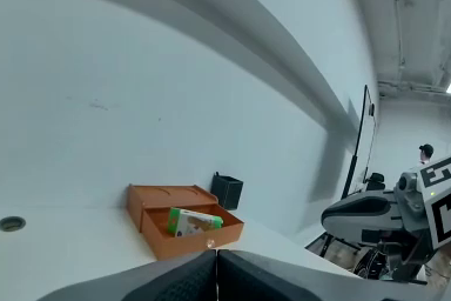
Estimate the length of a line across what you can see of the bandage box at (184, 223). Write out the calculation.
Real span ≈ 14.3 cm
Edge pixels: (168, 220), (211, 229)
Apparent span = √((211 − 168)² + (229 − 220)²) = 44 px
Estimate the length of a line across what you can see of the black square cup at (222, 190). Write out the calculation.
Real span ≈ 15.7 cm
Edge pixels: (210, 187), (239, 196)
Apparent span = √((239 − 210)² + (196 − 187)²) = 30 px
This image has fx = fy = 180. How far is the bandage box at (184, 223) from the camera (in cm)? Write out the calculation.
Distance from the camera = focal length × real span ÷ apparent span = 180 × 14.3 ÷ 44 = 58.5 cm
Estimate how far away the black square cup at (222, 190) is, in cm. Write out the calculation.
Distance from the camera = focal length × real span ÷ apparent span = 180 × 15.7 ÷ 30 = 94.2 cm
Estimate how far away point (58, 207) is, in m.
0.50
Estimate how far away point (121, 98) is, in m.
0.57
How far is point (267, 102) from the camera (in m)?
1.07
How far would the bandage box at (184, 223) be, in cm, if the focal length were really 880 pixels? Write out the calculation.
Distance from the camera = focal length × real span ÷ apparent span = 880 × 14.3 ÷ 44 = 286.0 cm
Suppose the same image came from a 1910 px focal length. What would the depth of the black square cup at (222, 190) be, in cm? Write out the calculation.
Distance from the camera = focal length × real span ÷ apparent span = 1910 × 15.7 ÷ 30 = 999.6 cm
